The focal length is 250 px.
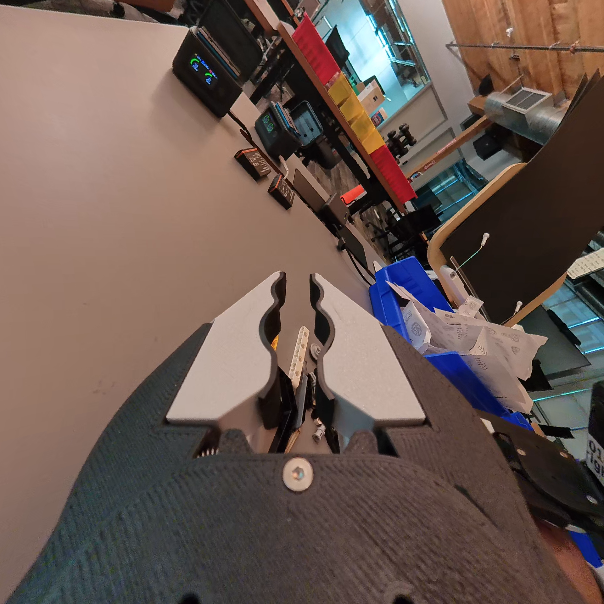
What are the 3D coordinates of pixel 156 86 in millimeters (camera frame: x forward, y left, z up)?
(274, 157, 232)

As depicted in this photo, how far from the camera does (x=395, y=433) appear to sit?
0.201 feet

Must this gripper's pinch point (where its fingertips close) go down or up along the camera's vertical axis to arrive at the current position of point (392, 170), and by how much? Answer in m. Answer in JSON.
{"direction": "up", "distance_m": 0.820}

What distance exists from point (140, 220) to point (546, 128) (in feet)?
17.537

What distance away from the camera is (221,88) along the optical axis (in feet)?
1.072

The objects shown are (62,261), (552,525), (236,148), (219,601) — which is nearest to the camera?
(219,601)

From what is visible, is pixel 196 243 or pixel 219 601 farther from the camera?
pixel 196 243

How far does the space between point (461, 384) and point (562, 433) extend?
4.643 metres

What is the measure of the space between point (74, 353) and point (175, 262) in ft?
0.285

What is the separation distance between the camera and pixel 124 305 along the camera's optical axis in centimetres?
14.6

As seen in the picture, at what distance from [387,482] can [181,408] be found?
0.169ft

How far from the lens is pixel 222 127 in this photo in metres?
0.352

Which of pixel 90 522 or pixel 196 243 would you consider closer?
pixel 90 522

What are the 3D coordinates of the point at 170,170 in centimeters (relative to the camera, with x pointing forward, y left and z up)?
(22.9, 11.8, 11.9)

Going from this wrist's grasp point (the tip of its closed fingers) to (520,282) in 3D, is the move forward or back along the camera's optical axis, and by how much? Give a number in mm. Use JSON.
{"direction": "forward", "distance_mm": 385}

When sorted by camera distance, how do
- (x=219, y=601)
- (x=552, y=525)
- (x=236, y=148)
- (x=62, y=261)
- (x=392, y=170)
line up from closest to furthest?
(x=219, y=601) → (x=62, y=261) → (x=552, y=525) → (x=236, y=148) → (x=392, y=170)

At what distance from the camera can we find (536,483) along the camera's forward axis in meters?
0.187

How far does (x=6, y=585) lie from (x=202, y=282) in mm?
158

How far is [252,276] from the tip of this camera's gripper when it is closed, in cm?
10.7

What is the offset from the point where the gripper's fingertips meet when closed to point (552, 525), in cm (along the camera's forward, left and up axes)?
(4.0, -19.0, -18.4)

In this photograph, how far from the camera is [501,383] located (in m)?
0.379

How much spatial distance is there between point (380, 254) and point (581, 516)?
171.23 inches

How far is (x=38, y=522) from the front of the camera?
9.0cm

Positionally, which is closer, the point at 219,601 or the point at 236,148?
the point at 219,601

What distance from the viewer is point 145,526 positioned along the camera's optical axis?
4.3 centimetres

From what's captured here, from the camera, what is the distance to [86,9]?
260mm

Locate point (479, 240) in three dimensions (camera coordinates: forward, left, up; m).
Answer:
(0.474, -0.332, 0.114)
